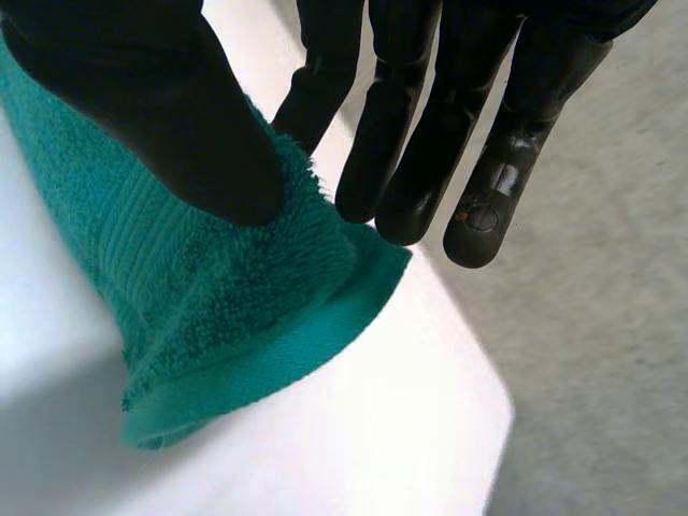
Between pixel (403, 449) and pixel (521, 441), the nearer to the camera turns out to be pixel (403, 449).
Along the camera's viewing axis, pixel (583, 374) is 68.3 centimetres out.
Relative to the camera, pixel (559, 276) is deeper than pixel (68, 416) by 40.0 centimetres.
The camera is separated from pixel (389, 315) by 58.4 centimetres.
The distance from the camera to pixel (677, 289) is 59.1 centimetres.
